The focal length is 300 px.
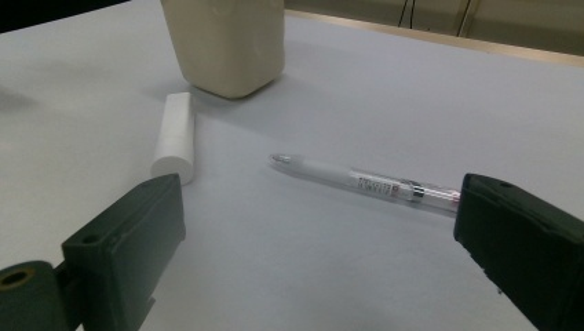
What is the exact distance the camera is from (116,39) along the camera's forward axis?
39.3cm

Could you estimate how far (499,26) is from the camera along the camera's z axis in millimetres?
1224

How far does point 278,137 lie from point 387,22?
143.1 cm

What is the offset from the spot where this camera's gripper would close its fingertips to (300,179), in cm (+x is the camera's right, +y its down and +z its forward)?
(-0.3, 0.3, 7.7)

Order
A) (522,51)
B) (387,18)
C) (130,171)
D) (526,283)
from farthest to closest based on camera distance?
(387,18) > (522,51) > (130,171) > (526,283)

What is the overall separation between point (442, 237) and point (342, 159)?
0.08 metres

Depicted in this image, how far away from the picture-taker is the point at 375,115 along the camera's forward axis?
9.59 inches

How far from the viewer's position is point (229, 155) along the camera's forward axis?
0.21 meters

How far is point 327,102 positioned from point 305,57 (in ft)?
0.33

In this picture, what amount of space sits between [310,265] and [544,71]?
1.052 feet

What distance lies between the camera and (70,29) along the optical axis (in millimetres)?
432

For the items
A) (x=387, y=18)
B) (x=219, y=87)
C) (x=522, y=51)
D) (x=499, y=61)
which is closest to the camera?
(x=219, y=87)

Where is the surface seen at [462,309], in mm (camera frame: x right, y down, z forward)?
(74, 62, 128)

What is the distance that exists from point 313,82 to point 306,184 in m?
0.14

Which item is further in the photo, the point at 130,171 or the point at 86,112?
the point at 86,112

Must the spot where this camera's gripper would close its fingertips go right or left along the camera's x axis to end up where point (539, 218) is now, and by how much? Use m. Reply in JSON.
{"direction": "right", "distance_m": 0.046}

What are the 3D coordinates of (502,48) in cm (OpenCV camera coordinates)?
(28.0, -15.4, 39.5)

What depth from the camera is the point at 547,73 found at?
29.2cm

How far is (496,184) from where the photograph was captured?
0.08m

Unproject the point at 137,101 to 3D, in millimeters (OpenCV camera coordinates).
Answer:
(-139, -57, 269)

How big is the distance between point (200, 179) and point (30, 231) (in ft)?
0.31

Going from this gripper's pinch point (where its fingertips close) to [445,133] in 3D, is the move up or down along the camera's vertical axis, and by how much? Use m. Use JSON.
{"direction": "up", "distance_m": 0.030}

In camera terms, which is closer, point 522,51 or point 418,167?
point 418,167

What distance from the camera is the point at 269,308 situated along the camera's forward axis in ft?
0.43

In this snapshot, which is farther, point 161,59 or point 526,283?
point 161,59

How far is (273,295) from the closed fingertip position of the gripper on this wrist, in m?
0.06

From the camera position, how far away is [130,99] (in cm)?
27.2
